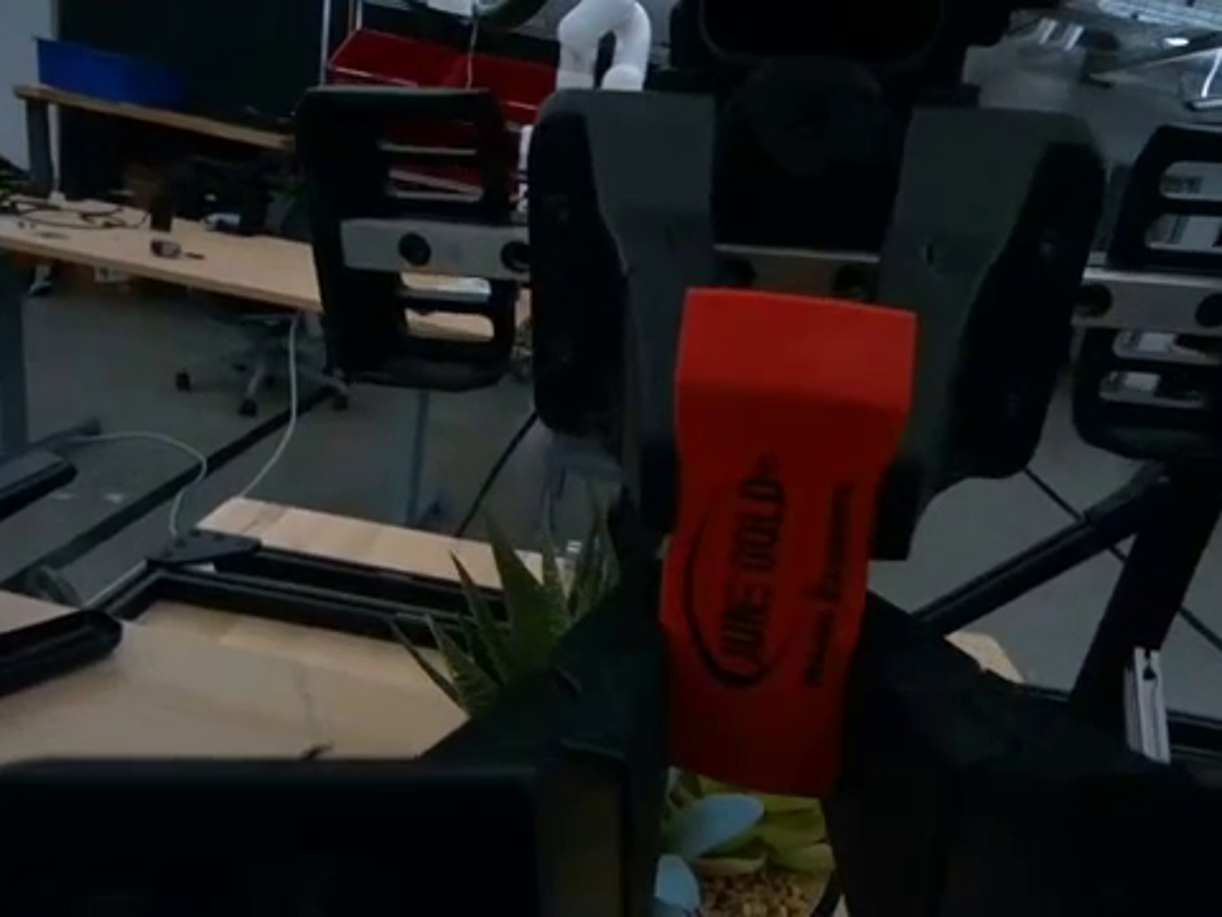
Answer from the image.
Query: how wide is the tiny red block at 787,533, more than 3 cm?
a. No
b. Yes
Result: a
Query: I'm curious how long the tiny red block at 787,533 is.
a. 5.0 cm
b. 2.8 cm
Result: a
